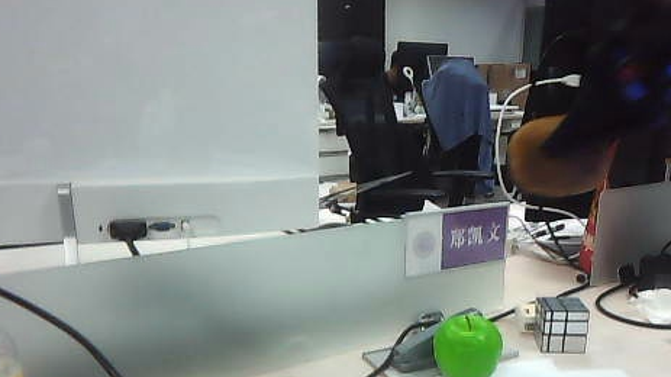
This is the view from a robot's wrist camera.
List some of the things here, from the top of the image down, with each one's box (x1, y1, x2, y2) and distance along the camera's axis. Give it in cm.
black office chair: [319, 38, 445, 222], 261.0 cm
black office chair: [417, 61, 494, 207], 356.9 cm

